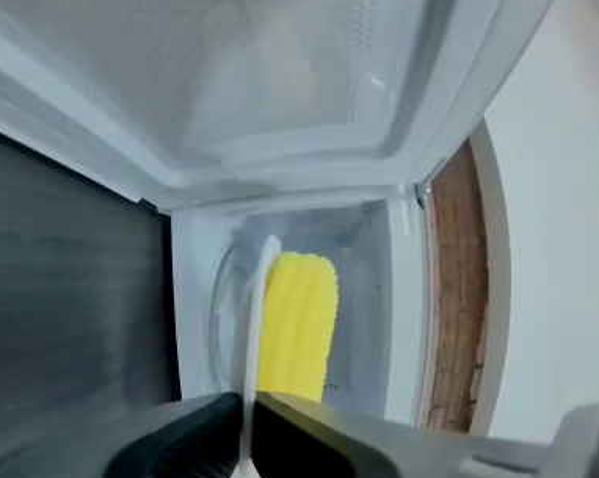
[INFO] depth of point x=312, y=307 (centimeters): 13.8
[INFO] nearest to cam (point x=148, y=90|the corn at x=297, y=331): point x=148, y=90
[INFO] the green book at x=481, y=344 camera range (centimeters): green book not found
